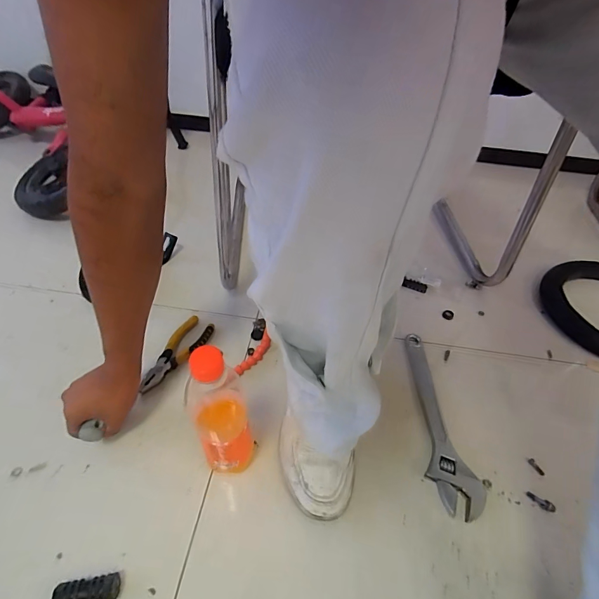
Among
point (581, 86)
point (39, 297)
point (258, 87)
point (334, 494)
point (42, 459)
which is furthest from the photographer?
point (39, 297)

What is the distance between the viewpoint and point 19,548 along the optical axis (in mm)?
424

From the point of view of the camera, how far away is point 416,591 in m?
0.414

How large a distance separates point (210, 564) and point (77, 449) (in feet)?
0.784

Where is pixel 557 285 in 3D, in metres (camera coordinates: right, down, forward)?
(0.527, -0.029, 0.741)

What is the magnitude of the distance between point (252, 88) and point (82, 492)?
536mm

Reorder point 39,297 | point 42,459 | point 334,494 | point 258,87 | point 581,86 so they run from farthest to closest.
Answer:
point 39,297
point 42,459
point 334,494
point 581,86
point 258,87

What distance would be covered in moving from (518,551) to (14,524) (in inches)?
24.18

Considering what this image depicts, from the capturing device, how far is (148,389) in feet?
1.821

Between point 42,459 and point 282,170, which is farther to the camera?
point 42,459

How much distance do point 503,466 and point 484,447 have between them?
0.032 meters

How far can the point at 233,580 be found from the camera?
1.367 feet

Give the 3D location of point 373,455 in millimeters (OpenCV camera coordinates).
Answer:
(104, 219, 508)

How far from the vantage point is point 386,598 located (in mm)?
409

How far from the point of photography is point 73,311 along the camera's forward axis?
26.19 inches

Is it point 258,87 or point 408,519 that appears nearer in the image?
point 258,87

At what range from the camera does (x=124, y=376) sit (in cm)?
46.1

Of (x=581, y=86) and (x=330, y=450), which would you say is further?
(x=330, y=450)

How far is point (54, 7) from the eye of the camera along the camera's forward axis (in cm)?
20.3

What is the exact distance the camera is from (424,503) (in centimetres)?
47.6

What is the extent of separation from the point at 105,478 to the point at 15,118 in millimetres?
1096

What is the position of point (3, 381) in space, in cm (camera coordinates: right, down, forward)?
(-46.9, 13.0, 57.4)

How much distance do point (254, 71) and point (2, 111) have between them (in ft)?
4.612
